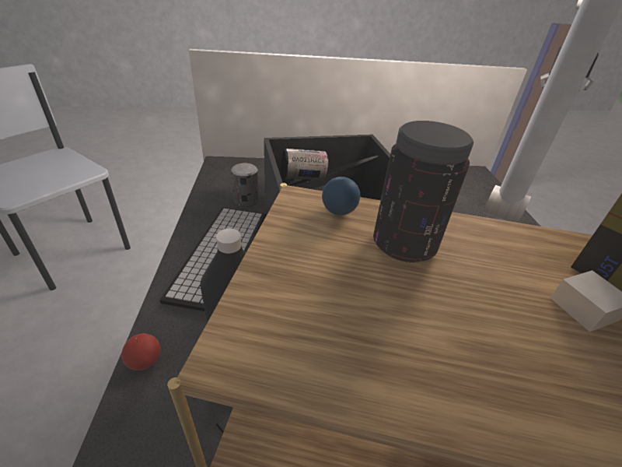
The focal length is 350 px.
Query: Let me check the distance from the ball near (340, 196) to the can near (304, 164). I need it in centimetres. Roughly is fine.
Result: 51 cm.
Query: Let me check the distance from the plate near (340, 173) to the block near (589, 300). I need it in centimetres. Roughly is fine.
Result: 54 cm.
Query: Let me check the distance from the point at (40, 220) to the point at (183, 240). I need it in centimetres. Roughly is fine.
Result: 169 cm.
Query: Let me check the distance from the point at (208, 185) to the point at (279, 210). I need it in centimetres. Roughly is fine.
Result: 79 cm.
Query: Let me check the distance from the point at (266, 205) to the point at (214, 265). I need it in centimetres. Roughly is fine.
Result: 57 cm.
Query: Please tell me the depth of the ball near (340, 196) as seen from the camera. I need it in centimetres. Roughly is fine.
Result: 38 cm.
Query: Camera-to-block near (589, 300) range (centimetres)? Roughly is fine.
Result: 29 cm.
